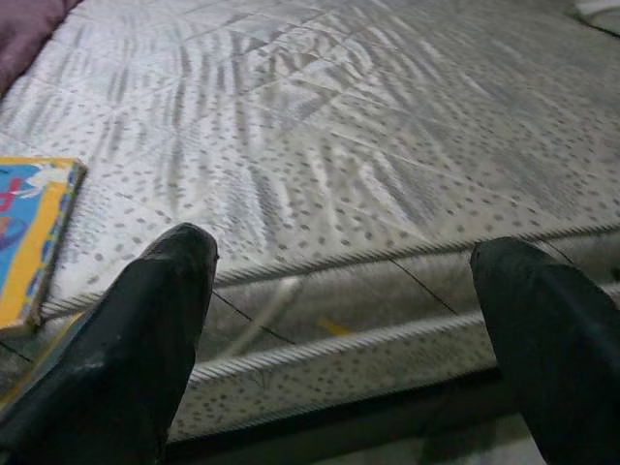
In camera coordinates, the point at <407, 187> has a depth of 38.6 cm.
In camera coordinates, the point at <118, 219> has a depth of 33.3 cm.
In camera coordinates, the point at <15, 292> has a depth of 26.5 cm.
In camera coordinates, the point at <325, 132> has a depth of 44.8 cm.
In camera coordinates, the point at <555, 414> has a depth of 7.0 cm.
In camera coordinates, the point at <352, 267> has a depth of 31.5 cm.
